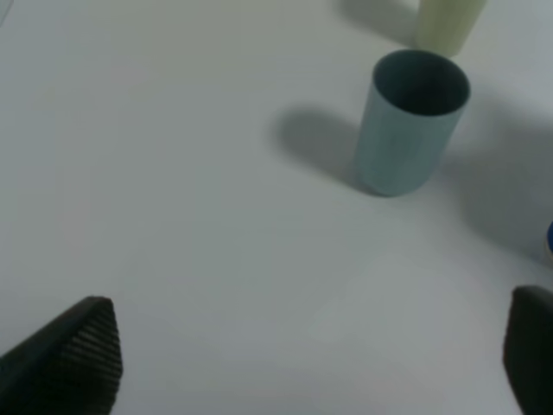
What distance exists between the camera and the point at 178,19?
1.836 feet

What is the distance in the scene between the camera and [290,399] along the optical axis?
310mm

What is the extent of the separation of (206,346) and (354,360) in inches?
3.65

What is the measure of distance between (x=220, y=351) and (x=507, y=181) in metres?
0.273

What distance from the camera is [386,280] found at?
0.367 meters

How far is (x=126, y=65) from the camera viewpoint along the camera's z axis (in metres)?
0.509

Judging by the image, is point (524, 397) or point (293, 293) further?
point (293, 293)

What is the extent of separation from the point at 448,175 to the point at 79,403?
1.278 feet

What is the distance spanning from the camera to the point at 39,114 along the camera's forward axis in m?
0.459

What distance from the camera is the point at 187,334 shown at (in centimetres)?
33.4

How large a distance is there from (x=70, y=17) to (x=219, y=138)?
238 mm

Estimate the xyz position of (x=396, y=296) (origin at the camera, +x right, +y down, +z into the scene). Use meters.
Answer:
(0.082, 0.063, 0.359)

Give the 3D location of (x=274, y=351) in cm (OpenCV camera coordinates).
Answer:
(-0.1, 9.2, 32.9)

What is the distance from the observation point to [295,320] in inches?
13.53

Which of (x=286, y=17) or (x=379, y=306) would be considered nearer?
(x=379, y=306)

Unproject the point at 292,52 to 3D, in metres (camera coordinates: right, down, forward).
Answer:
(0.017, -0.154, 0.535)

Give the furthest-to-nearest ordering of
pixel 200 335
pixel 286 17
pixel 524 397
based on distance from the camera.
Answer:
pixel 286 17 > pixel 200 335 > pixel 524 397

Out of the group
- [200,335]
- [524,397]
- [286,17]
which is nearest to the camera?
[524,397]

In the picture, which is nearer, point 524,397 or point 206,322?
point 524,397

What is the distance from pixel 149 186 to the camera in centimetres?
41.3

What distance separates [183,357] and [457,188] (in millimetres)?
253

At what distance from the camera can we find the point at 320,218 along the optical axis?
15.78 inches

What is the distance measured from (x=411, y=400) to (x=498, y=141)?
257mm
